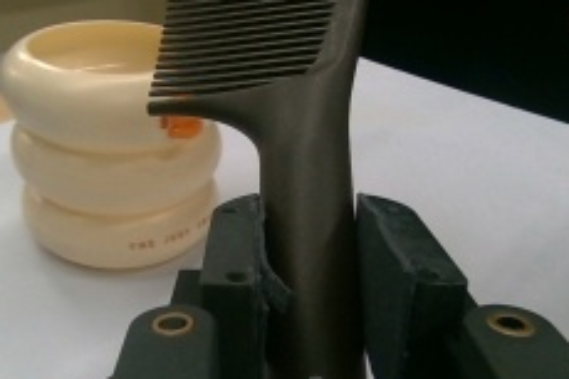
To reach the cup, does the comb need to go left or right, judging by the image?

Left

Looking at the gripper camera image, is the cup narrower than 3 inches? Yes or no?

No

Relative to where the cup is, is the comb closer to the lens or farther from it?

Closer

